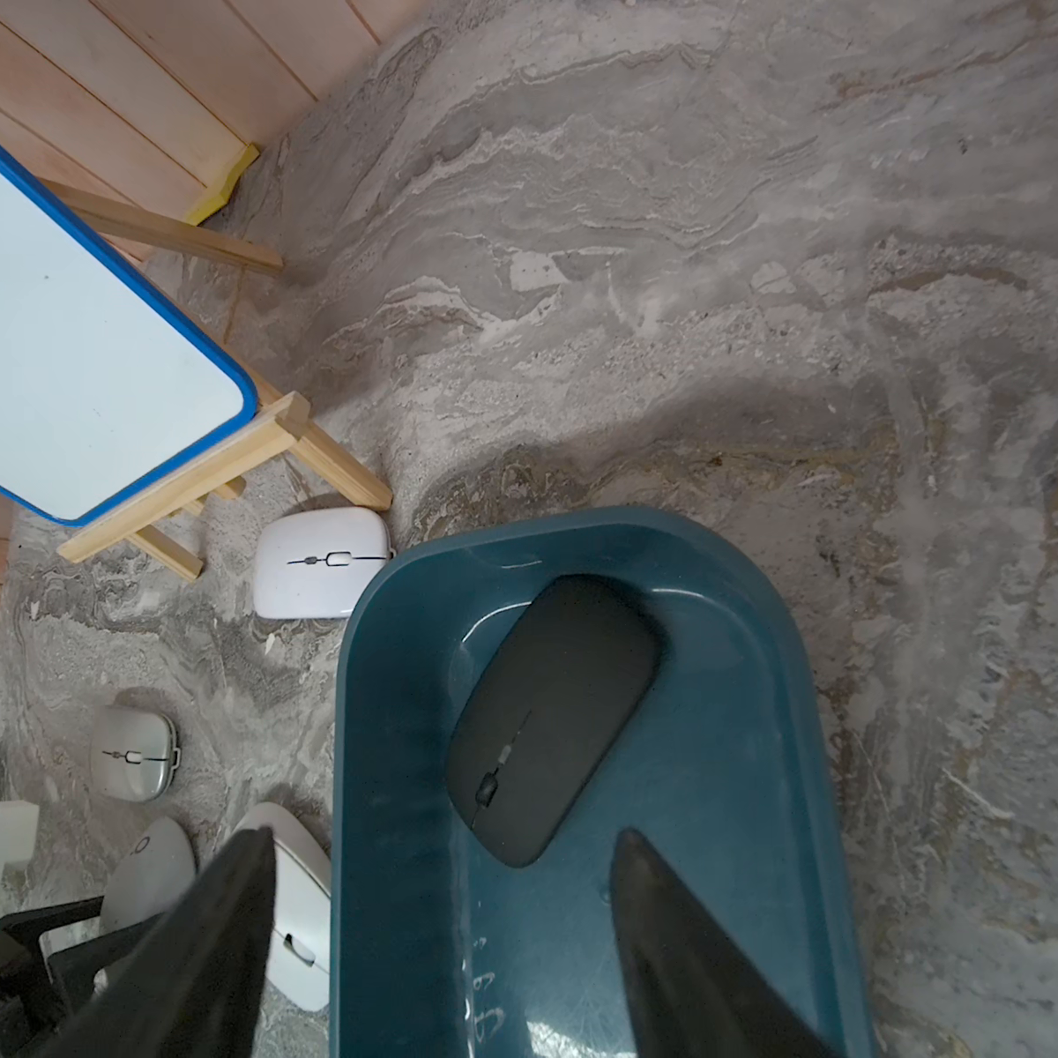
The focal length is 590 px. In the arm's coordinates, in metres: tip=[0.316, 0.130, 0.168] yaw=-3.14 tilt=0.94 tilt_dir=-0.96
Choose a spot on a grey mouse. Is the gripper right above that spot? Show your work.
Grey mouse: pixel (572, 670)
Where the gripper would land: (707, 767)
Gap right in the picture: about -0.042 m
Gap up in the picture: about 0.032 m
Picture right, in the arm's axes = (cos(yaw), sin(yaw)) = (cos(-3.14), sin(-3.14)) = (-1.000, -0.002)
Picture up, in the arm's axes = (-sin(yaw), cos(yaw)) = (0.002, -1.000)
Move = gap right * picture right + gap up * picture up = -0.042 * (-1.000, -0.002) + 0.032 * (0.002, -1.000) = (0.042, -0.032) m
New position = tip + move = (0.316, 0.130) + (0.042, -0.032) = (0.358, 0.098) m
Distance to move = sqrt(0.042^2 + (-0.032)^2) = 0.053 m
Lined up (within 0.02 m)? 0.053 >= 0.02, so no
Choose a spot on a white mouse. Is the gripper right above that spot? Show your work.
White mouse: pixel (137, 755)
Where the gripper would land: (707, 767)
Gap right in the picture: about -0.378 m
Gap up in the picture: about -0.019 m, after correcting for the viewing angle (in raw pixels, the point is above the landing spot)
Picture right, in the arm's axes = (cos(yaw), sin(yaw)) = (cos(-3.14), sin(-3.14)) = (-1.000, -0.002)
Picture up, in the arm's axes = (-sin(yaw), cos(yaw)) = (0.002, -1.000)
Move = gap right * picture right + gap up * picture up = -0.378 * (-1.000, -0.002) + (-0.019) * (0.002, -1.000) = (0.378, 0.020) m
New position = tip + move = (0.316, 0.130) + (0.378, 0.020) = (0.694, 0.150) m
Distance to move = sqrt(0.378^2 + 0.020^2) = 0.379 m
Lined up (within 0.02 m)? 0.379 >= 0.02, so no
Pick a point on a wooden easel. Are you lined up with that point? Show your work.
Wooden easel: pixel (284, 431)
Where the gripper would land: (707, 767)
Gap right in the picture: about -0.142 m
Gap up in the picture: about 0.127 m
Picture right, in the arm's axes = (cos(yaw), sin(yaw)) = (cos(-3.14), sin(-3.14)) = (-1.000, -0.002)
Picture up, in the arm's axes = (-sin(yaw), cos(yaw)) = (0.002, -1.000)
Move = gap right * picture right + gap up * picture up = -0.142 * (-1.000, -0.002) + 0.127 * (0.002, -1.000) = (0.142, -0.127) m
New position = tip + move = (0.316, 0.130) + (0.142, -0.127) = (0.458, 0.003) m
Distance to move = sqrt(0.142^2 + (-0.127)^2) = 0.191 m
Lined up (within 0.02 m)? 0.191 >= 0.02, so no
